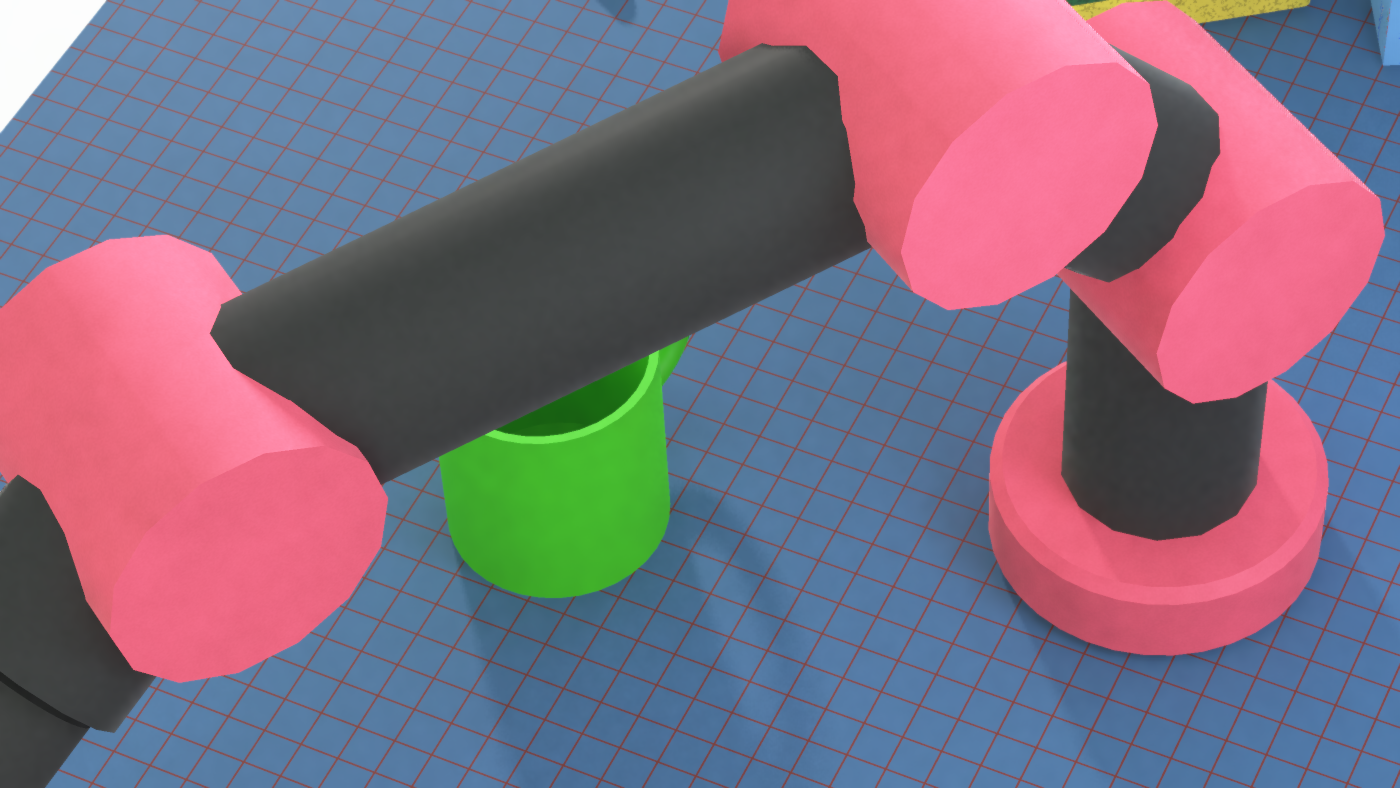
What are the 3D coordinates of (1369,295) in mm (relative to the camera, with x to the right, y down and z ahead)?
(233, -34, 1372)

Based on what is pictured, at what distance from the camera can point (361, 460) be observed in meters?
1.05

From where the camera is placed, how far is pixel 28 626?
3.434ft

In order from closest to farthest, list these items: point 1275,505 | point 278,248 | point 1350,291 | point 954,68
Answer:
1. point 954,68
2. point 1350,291
3. point 1275,505
4. point 278,248

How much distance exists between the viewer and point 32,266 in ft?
4.61

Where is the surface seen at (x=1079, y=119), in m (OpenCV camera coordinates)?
(0.101, -0.073, 1.048)

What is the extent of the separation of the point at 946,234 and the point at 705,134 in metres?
0.07

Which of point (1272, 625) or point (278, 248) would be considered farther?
point (278, 248)

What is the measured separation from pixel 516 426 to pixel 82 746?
18.5cm

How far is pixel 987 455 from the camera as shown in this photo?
1332 mm

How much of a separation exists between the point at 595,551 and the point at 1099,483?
0.544ft

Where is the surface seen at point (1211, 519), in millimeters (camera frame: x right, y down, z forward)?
(163, 40, 1260)

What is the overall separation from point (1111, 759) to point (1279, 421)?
5.08 inches

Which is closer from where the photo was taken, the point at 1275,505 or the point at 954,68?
the point at 954,68

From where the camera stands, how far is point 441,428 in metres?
1.06

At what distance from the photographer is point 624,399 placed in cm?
132.0

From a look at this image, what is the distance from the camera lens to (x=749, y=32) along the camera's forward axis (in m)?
1.08

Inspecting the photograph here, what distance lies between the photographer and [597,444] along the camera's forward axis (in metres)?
1.25

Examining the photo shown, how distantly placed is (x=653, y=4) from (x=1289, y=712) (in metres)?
0.39

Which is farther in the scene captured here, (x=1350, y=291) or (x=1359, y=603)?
(x=1359, y=603)

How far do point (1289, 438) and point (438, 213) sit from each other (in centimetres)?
35.1

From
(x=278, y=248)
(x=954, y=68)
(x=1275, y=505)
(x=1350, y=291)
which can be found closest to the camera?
(x=954, y=68)

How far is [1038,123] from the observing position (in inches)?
40.92
